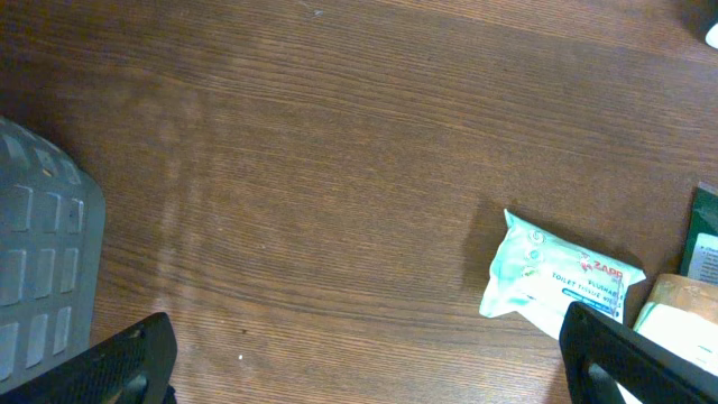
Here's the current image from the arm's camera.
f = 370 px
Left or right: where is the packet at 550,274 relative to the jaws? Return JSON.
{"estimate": "right"}

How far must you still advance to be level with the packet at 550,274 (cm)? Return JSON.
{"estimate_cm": 14.5}

